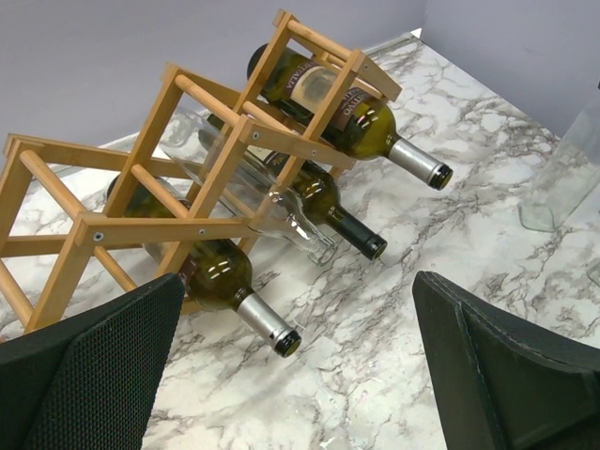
Input: Were the wine bottle seen at (x=215, y=271) and the dark green bottle seen at (x=315, y=186) swapped, would the camera then see the wine bottle seen at (x=215, y=271) to the right or left of the dark green bottle seen at (x=315, y=186)?
Output: Right.
Input: Would a line sliding down from the top of the photo reach the wine bottle seen at (x=215, y=271) before the dark green bottle seen at (x=315, y=186)?
Output: No.
Input: If the wrist camera rolled 180 degrees about its lens axis, on which side of the wine bottle seen at (x=215, y=271) would the dark green bottle seen at (x=315, y=186) appear, left or right?
Output: Left.
